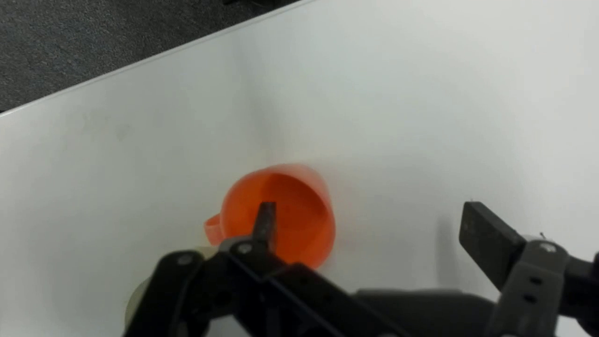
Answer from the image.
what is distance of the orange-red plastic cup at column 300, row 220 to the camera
About 20 cm.
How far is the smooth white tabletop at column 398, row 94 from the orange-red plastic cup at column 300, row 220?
About 9 cm.
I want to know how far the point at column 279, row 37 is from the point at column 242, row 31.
About 2 cm.
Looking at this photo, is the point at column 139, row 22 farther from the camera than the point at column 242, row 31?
Yes.
